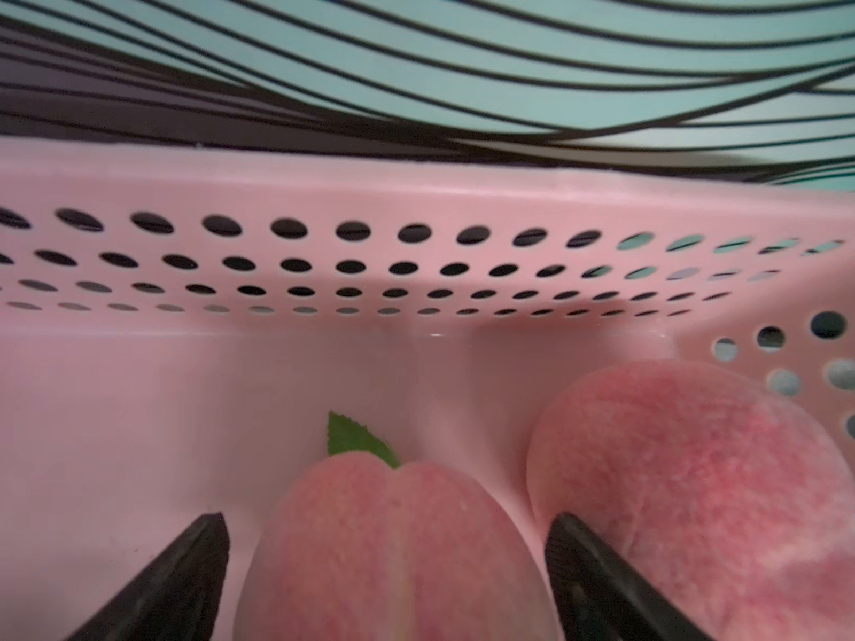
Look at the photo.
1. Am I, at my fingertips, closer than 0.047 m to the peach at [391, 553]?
yes
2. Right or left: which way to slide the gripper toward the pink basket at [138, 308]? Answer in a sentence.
In the photo, the pink basket is found to the left of the gripper.
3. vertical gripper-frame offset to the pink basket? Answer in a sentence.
In the gripper's own frame, the pink basket's up/down displacement from the approach line is 0.040 m up.
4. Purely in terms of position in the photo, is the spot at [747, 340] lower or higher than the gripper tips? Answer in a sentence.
The spot at [747, 340] is higher in the photo.
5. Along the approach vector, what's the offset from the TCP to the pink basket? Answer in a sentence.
Moving straight along its axis, the tool tip reaches the level of the pink basket after 0.046 m.
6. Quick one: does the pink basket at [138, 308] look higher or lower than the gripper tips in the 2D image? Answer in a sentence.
In the 2D image, the pink basket at [138, 308] appears higher than the gripper tips.
